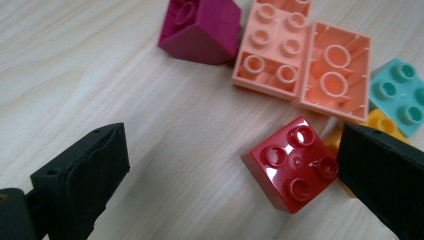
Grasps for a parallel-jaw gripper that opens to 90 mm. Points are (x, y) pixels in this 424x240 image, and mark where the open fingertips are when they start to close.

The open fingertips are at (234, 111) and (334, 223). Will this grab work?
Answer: Yes

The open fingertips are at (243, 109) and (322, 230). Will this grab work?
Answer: Yes

